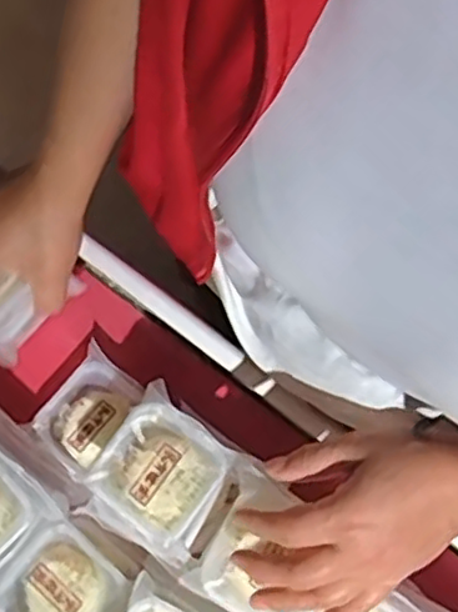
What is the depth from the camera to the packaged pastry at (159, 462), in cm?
52.5
